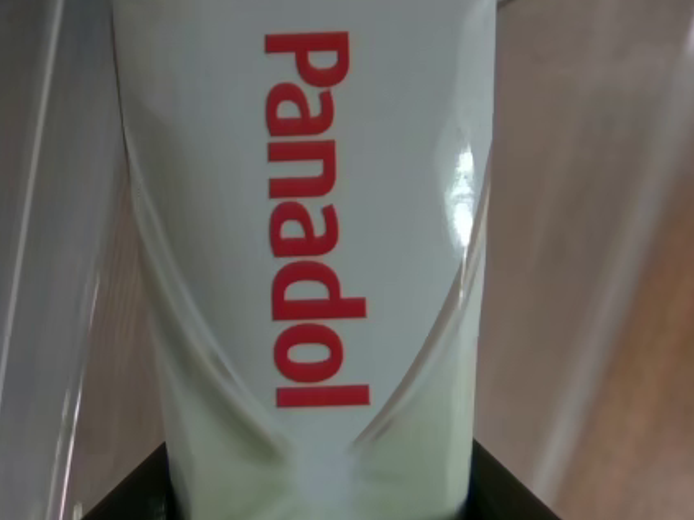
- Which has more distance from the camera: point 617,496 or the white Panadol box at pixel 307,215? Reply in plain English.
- Checking the white Panadol box at pixel 307,215 against point 617,496, the farther from the camera turns out to be point 617,496.
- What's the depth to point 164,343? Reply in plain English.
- Seen from the camera, point 164,343 lies at a depth of 70 mm.
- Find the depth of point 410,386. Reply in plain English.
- Point 410,386 is at a depth of 71 mm.
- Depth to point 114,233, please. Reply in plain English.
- Measured from the camera, point 114,233 is 190 mm away.
